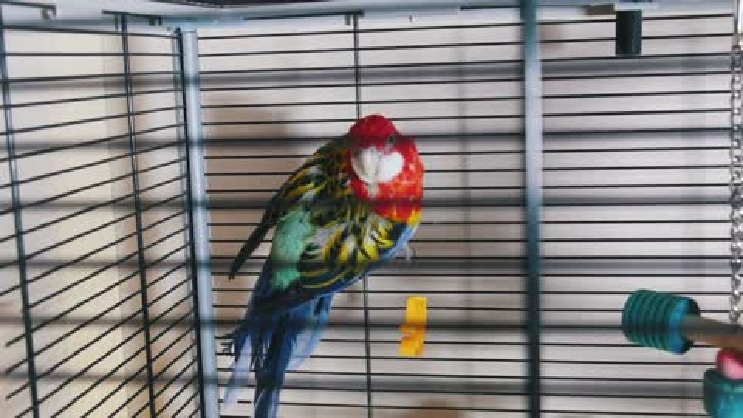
In this image, the depth of the yellow plastic toy at (x=414, y=327) is roughly 718 mm.
Looking at pixel (x=163, y=167) and the plastic bead at (x=658, y=319), what sits nearer the lens is the plastic bead at (x=658, y=319).
Weighing pixel (x=33, y=8) against pixel (x=590, y=167) for camera distance, the nearer is pixel (x=33, y=8).
Pixel (x=694, y=189) has a depth from the camera of 763 mm.
